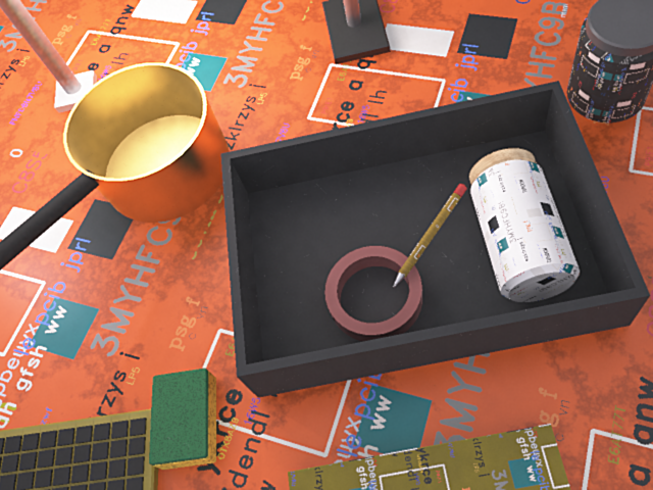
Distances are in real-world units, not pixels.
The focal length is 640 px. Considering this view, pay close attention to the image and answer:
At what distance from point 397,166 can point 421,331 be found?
24.6 centimetres

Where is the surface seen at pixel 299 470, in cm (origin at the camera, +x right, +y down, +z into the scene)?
(-2.5, 20.9, 59.4)

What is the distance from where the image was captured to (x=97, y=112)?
0.797 metres

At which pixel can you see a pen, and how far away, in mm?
[431,233], 666 mm

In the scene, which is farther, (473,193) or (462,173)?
(462,173)

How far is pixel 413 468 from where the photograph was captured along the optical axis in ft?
1.892

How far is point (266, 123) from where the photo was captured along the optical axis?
0.828 m

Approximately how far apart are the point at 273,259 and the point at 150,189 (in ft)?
0.519

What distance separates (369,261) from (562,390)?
233 millimetres

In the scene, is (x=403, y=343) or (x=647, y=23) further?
(x=647, y=23)

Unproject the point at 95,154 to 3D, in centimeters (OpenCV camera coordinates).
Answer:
(-28.8, -11.3, 80.7)

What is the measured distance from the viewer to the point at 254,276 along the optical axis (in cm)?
71.7

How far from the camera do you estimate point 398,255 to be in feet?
2.217

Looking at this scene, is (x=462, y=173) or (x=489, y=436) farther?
(x=462, y=173)

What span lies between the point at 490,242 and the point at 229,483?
0.348 metres

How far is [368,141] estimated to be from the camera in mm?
721

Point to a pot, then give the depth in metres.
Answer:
(129, 144), 0.845 metres

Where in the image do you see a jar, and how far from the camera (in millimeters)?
[521, 227], 609 millimeters

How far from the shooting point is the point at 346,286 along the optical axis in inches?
27.40

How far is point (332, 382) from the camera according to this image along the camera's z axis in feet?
2.124
